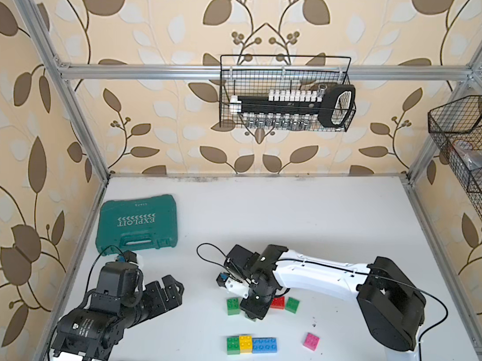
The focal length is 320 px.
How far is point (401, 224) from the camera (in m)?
1.09
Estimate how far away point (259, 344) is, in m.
0.83
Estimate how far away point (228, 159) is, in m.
1.21
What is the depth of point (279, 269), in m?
0.62
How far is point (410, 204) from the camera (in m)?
1.15
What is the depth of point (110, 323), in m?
0.49
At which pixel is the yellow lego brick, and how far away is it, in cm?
(246, 341), 81.6 cm
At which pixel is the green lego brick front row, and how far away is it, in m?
(233, 343), 0.814 m
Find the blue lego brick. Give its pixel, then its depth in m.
(259, 344), 0.830 m
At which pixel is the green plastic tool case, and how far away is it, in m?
(151, 223), 1.032 m
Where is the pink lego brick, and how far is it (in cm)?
(311, 341), 83.0 cm
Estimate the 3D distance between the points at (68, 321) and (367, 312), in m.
0.45
